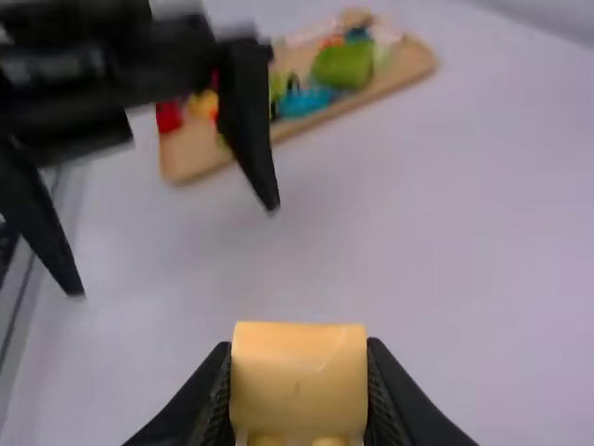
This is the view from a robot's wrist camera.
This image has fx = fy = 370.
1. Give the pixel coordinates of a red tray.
not in frame
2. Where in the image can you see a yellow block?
x=299, y=379
